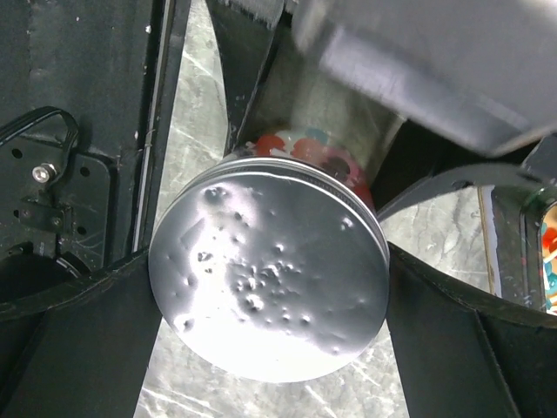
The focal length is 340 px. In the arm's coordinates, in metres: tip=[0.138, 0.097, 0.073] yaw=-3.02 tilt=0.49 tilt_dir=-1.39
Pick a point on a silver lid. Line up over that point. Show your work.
Silver lid: at (270, 256)
Spot straight below the gripper: (273, 249)
Error right in the image ≈ 0.002 m
Error up in the image ≈ 0.017 m, after correcting for the viewing angle (in raw pixels, the point is below the landing spot)
Image right, in the arm's axes = (cos(yaw), sin(yaw)) = (cos(-3.02), sin(-3.02)) = (-0.993, -0.121)
Image up, in the arm's axes = (-sin(yaw), cos(yaw)) = (0.121, -0.993)
Move = error right × image right + error up × image up = 0.002 × (-0.993, -0.121) + 0.017 × (0.121, -0.993) = (0.000, -0.017) m
New position = tip + move = (0.138, 0.097) + (0.000, -0.017) = (0.138, 0.080) m
Length of the move = √(0.000² + (-0.017)²) = 0.017 m
Lined up before the move (within 0.02 m)? 0.017 < 0.02, so yes
